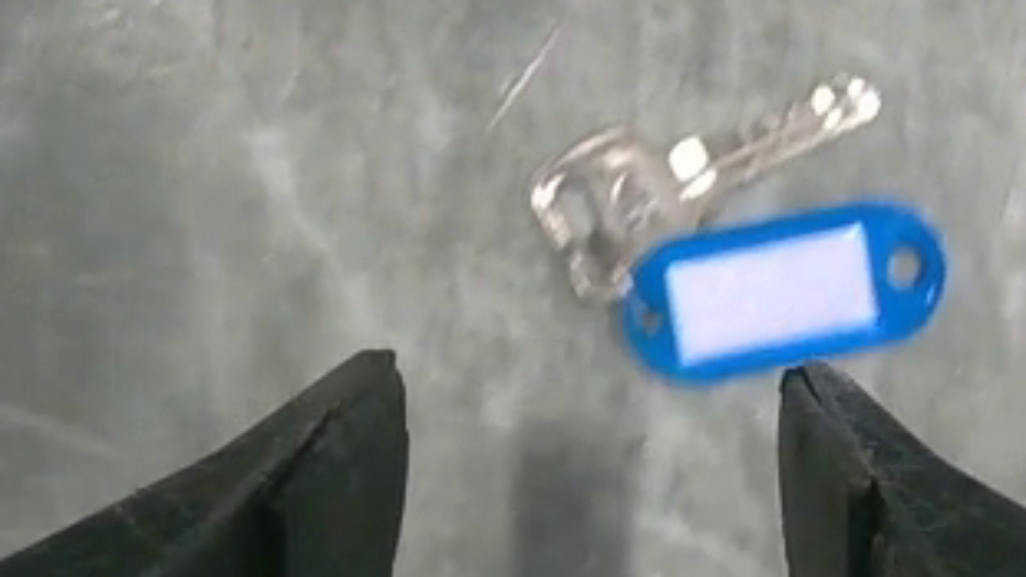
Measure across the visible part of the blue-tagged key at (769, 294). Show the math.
Real size ≈ 4.9 cm
Opposite edges: (625, 323), (942, 260)
Size in pixels = √((942 − 625)² + (323 − 260)²) = 323 px
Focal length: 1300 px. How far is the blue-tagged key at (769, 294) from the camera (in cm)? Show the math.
Depth = focal length × real size ÷ size in pixels = 1300 × 4.9 ÷ 323 = 19.7 cm
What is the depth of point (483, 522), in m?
0.194
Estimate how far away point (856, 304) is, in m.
0.194
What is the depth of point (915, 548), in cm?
8.7
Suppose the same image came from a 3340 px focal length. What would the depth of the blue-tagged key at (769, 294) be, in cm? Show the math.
Depth = focal length × real size ÷ size in pixels = 3340 × 4.9 ÷ 323 = 50.7 cm
